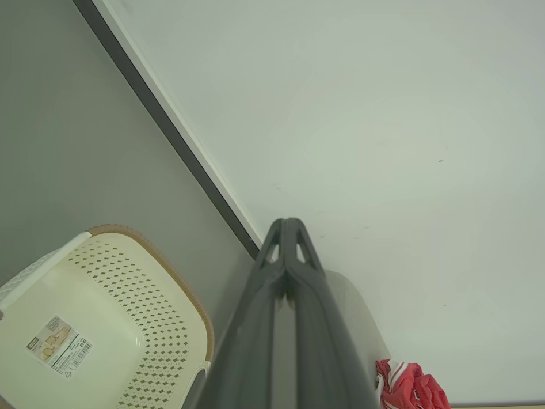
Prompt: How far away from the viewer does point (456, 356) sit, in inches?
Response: Approximately 39.6in

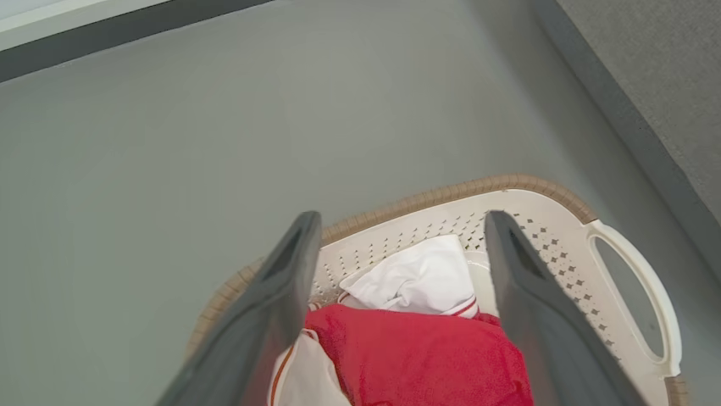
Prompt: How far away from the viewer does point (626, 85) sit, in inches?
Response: Approximately 14.2in

